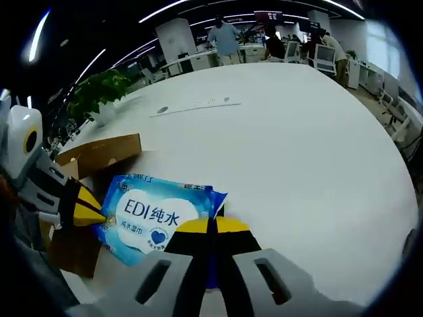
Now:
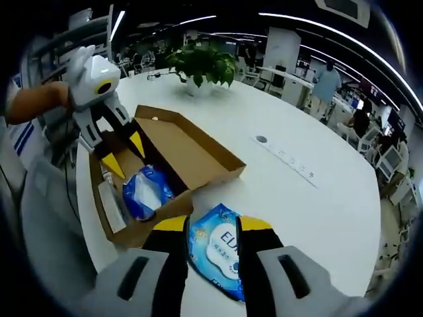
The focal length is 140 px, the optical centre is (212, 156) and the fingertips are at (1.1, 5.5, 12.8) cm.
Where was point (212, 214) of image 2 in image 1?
[112, 192]
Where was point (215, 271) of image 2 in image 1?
[136, 255]
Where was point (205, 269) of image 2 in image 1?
[127, 258]
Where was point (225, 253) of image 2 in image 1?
[135, 227]
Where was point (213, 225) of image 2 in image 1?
[117, 202]
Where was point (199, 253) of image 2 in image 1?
[115, 240]
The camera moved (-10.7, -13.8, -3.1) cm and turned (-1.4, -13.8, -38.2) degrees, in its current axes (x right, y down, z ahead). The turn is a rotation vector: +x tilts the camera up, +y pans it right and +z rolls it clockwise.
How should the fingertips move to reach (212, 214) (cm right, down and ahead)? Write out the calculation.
In image 1: (112, 192)
Lens distortion: too large to triangulate
Estimated depth ~ 23.0 cm
Right of the camera ~ 0.0 cm
Down from the camera ~ 10.2 cm
Offset = (right, down, depth) - fingertips = (0.0, 10.2, 23.0) - (1.1, 5.5, 12.8) = (-1.1, 4.7, 10.2) cm
Would the fingertips close on that exact spot? no
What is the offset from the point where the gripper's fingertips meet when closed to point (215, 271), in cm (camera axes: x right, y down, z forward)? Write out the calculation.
In image 1: (136, 255)
Lens distortion: too large to triangulate
Estimated depth ~ 16.1 cm
Right of the camera ~ 0.4 cm
Down from the camera ~ 17.8 cm
Offset = (right, down, depth) - fingertips = (0.4, 17.8, 16.1) - (1.1, 5.5, 12.8) = (-0.7, 12.3, 3.3) cm
Would the fingertips close on that exact spot? no
